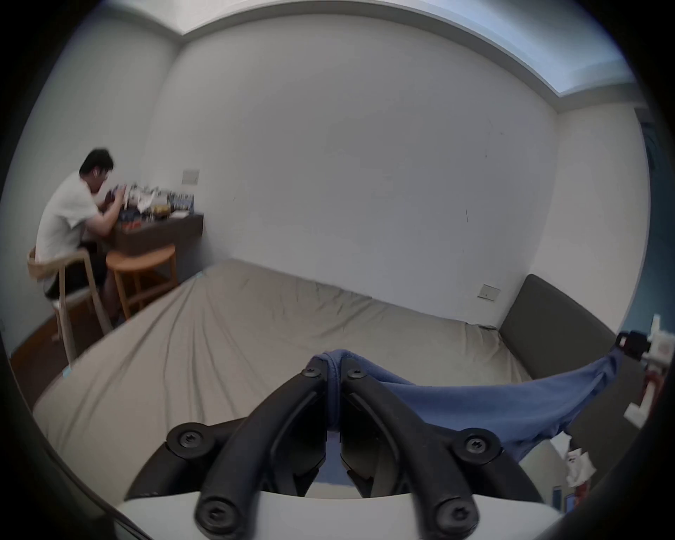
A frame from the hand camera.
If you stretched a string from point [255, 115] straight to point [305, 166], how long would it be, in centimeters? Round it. 48 centimeters or so.
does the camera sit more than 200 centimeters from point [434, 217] no
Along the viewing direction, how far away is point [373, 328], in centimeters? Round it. 92 centimeters, roughly.
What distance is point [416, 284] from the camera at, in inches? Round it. Roughly 45 inches from the viewpoint.
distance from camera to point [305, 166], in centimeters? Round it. Approximately 98 centimeters.
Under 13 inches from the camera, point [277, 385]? no
